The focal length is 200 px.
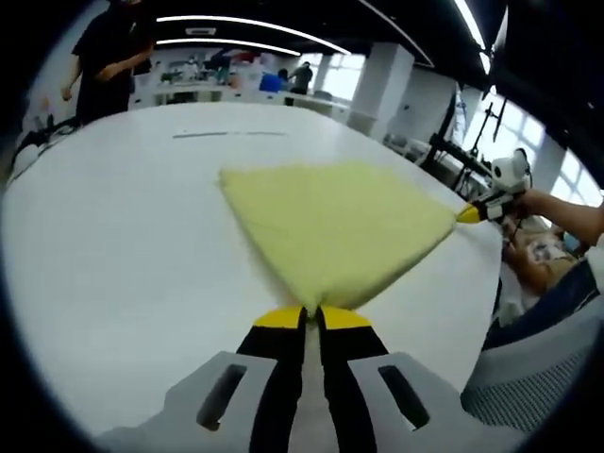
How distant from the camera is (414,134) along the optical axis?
3.862 m

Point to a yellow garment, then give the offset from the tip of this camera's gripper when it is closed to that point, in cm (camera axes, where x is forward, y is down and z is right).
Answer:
[336,222], offset (8.9, -5.0, 3.0)

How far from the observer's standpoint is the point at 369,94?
11.587 ft

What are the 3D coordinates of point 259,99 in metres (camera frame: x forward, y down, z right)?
(2.006, -1.455, -0.613)

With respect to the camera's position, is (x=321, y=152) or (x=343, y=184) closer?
(x=343, y=184)

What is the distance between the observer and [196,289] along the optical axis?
0.395 ft

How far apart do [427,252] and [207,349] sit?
253 millimetres

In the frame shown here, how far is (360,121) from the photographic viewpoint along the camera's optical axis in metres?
3.747

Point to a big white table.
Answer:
(113, 237)

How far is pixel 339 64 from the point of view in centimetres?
432.0

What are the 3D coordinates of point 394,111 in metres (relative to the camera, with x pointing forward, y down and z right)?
(3.648, -2.423, 1.853)

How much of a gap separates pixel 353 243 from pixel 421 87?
206.09 inches

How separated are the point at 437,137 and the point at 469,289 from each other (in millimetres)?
754

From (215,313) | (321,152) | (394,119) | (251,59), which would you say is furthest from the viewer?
(251,59)

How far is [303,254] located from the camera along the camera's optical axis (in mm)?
166

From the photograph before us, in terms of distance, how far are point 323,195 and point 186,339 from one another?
0.703 ft

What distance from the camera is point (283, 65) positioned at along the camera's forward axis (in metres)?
5.016

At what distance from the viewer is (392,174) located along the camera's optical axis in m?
0.426

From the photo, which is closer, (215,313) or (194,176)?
(215,313)
